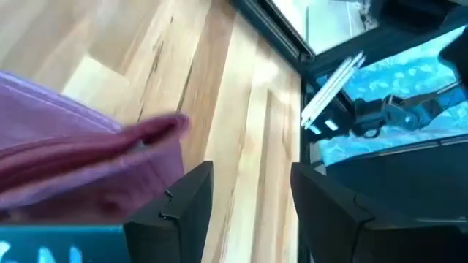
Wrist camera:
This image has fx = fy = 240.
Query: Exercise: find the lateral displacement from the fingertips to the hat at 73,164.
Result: The lateral shift required before the jaws line up with the hat at 73,164 is 0.117 m left.
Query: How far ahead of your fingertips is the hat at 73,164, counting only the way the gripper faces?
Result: Depth-wise, along the approach, the hat at 73,164 lies in front of the fingers by 0.041 m.
